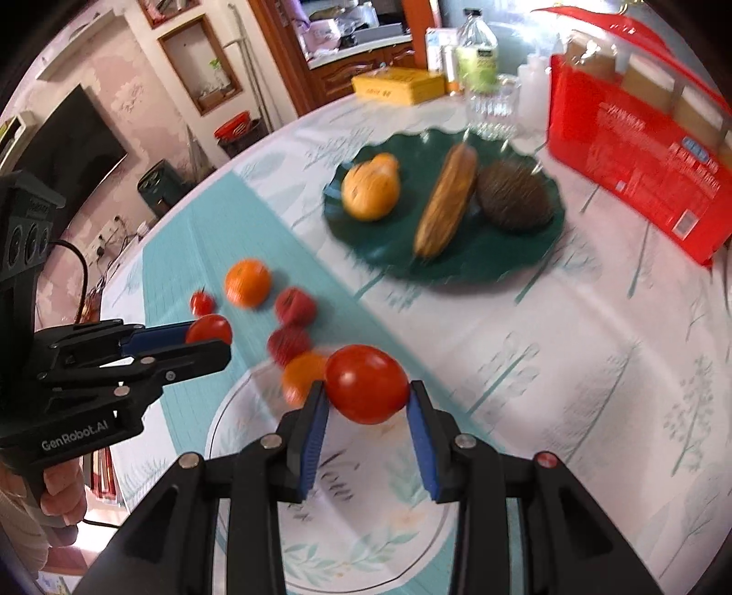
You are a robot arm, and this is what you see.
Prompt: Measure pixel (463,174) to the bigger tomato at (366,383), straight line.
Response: 19.1 cm.

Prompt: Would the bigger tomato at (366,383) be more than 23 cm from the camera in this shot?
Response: No.

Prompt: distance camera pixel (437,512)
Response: 14.4 cm.

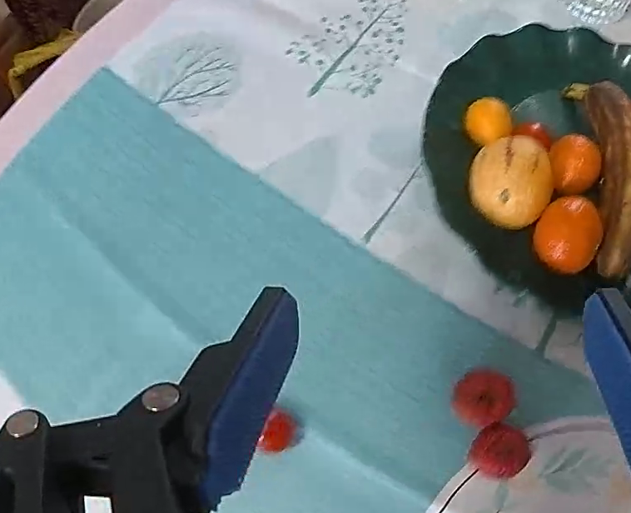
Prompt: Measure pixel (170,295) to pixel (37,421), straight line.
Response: 24.2 cm.

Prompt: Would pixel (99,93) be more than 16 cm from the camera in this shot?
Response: Yes.

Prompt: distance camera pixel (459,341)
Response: 29.5 cm.

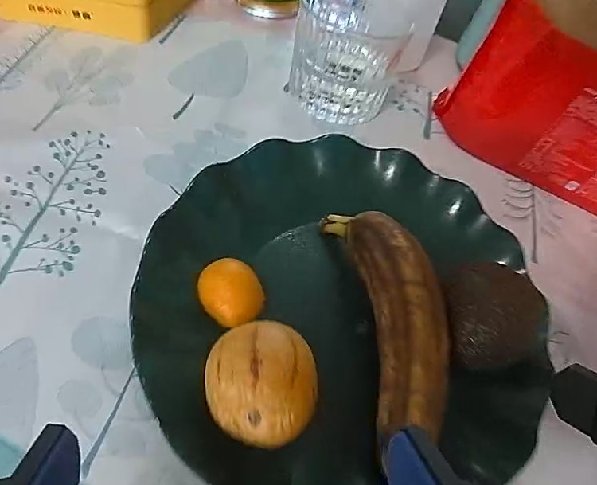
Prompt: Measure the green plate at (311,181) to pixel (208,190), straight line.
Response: 6.7 cm.

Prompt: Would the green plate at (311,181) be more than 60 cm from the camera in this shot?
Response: No.

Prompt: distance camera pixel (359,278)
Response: 28.5 cm.

